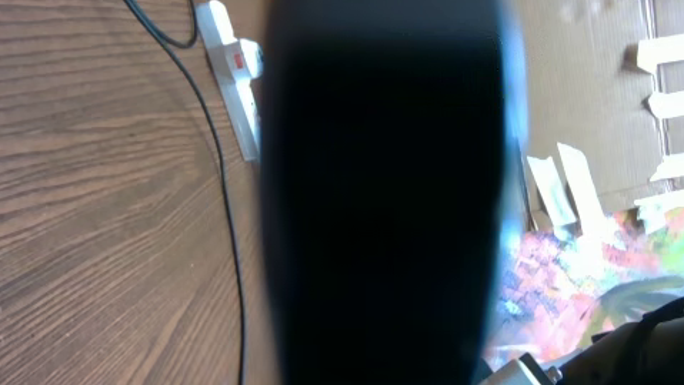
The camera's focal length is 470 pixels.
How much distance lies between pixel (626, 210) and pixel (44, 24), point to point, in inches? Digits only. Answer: 44.2
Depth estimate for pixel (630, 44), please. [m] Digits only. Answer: 0.921
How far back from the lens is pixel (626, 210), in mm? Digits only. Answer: 1032
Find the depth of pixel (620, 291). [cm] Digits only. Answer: 108.8
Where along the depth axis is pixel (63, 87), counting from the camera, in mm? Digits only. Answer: 325
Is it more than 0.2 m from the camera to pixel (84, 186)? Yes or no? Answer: yes
